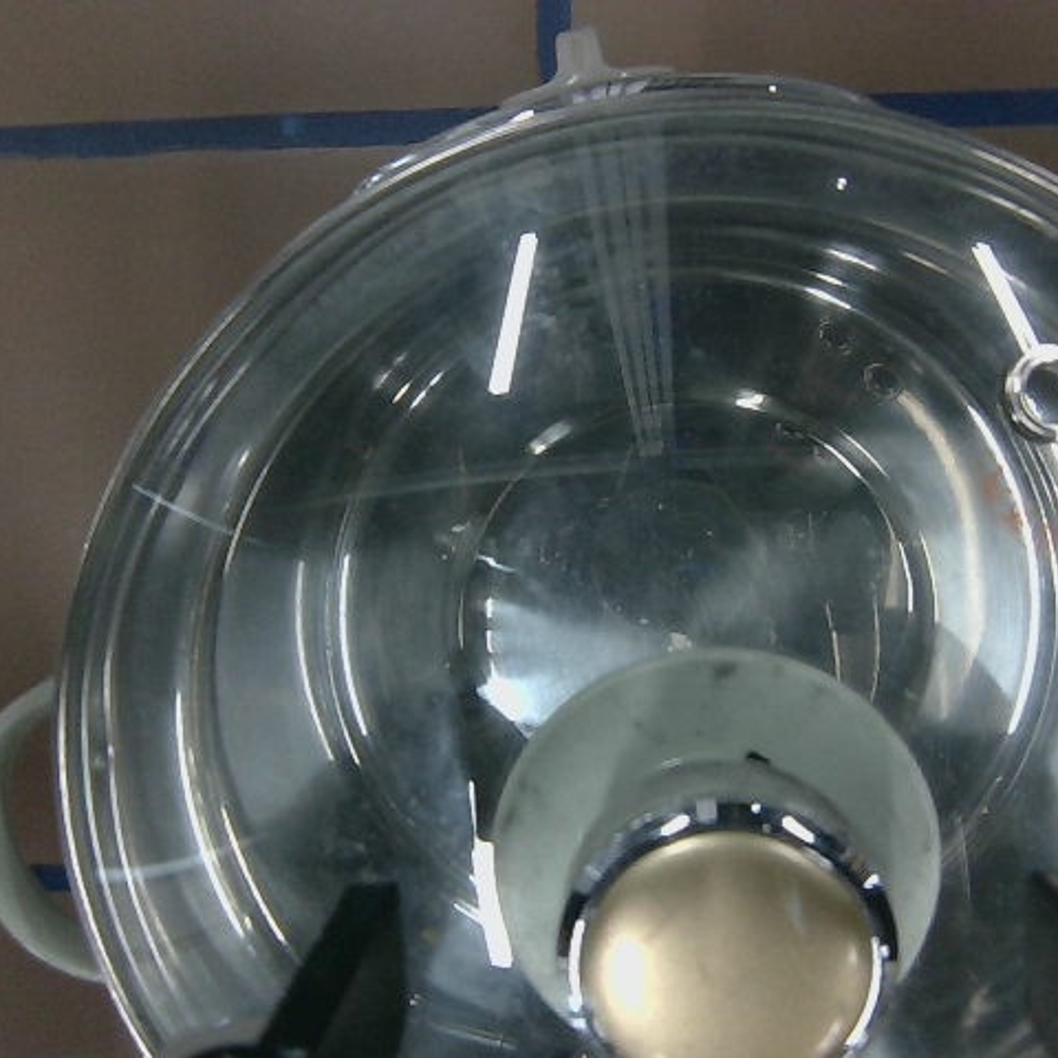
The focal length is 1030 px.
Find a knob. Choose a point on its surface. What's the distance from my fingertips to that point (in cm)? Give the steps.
Where the fingertips would meet: at (705, 898), depth ≈ 16.0 cm
Knob: at (724, 957), depth ≈ 13.2 cm
Ahead = object depth − fingertip depth = 13.2 − 16.0 = -2.8 cm
Right of the fingertips ≈ 0.0 cm
Down from the fingertips ≈ -0.2 cm
Total distance = √(ahead² + right² + down²) = √((-2.8)² + 0.0² + (-0.2)²) = 2.8 cm
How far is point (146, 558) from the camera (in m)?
0.190
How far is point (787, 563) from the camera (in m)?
0.289
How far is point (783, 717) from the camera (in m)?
0.152
